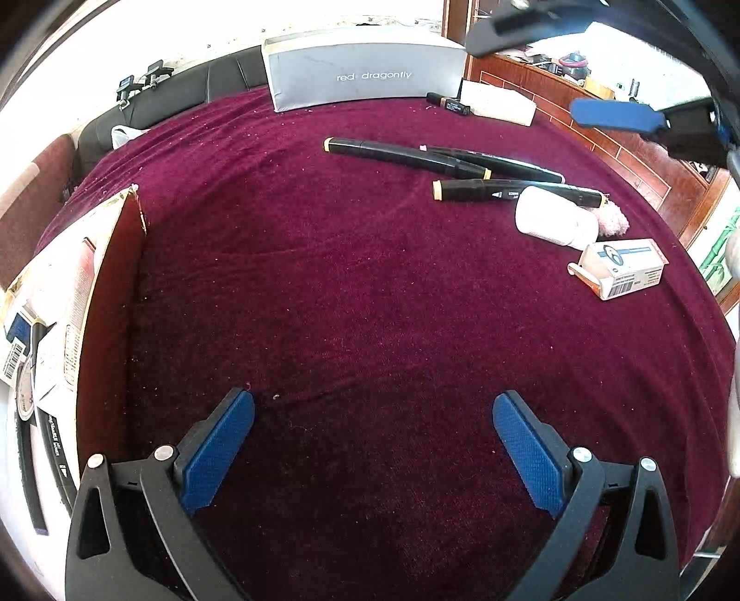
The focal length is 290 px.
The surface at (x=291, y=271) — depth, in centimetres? That's 14.9 centimetres.
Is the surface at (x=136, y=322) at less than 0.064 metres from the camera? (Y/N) N
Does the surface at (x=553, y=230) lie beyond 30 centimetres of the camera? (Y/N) N
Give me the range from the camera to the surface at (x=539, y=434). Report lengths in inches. It's roughly 2.8 inches from the lens.
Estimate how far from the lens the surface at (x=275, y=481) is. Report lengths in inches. Looks like 3.7 inches.
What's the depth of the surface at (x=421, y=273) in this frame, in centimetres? Somewhere near 14.9 centimetres.
